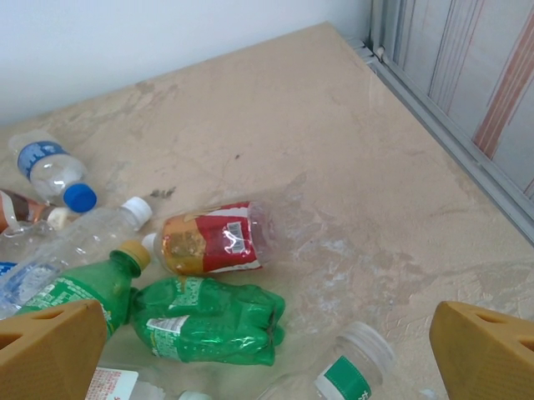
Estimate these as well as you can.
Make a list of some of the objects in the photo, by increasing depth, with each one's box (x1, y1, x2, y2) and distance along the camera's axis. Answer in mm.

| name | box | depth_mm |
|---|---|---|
| clear plastic bottle | [258, 322, 395, 400] | 215 |
| green plastic bottle | [130, 277, 285, 365] | 248 |
| green plastic bottle | [18, 241, 150, 339] | 249 |
| bottle with red label | [143, 201, 276, 275] | 265 |
| clear plastic bottle | [0, 198, 152, 318] | 295 |
| clear plastic bottle | [0, 221, 55, 277] | 339 |
| bottle with brown label | [0, 189, 70, 232] | 361 |
| clear plastic bottle | [8, 129, 97, 212] | 380 |

